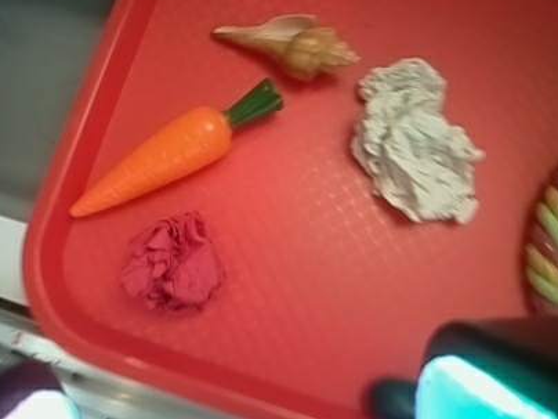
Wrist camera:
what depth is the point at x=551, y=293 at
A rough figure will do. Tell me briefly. Its depth is about 0.23 meters.
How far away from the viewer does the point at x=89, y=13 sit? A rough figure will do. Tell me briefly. Somewhere near 0.26 meters.
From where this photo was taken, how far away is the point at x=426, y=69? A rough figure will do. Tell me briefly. The depth is 0.24 meters.
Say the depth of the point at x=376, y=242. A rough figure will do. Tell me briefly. It's roughly 0.24 meters from the lens.
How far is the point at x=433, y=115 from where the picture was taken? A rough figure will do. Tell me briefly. The depth is 0.22 meters.
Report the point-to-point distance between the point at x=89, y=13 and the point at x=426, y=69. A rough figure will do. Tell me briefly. 0.20 meters
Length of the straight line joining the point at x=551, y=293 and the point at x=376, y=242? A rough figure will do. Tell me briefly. I get 0.09 meters.
